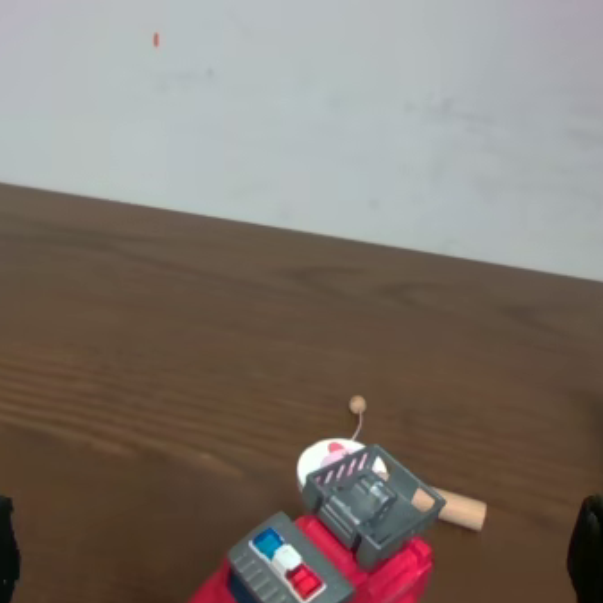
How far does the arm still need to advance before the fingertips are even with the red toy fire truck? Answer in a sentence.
The along-axis distance from the fingertips to the red toy fire truck works out to 67 mm.
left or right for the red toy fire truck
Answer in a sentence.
To bring the tool in line with the red toy fire truck, nudge it right.
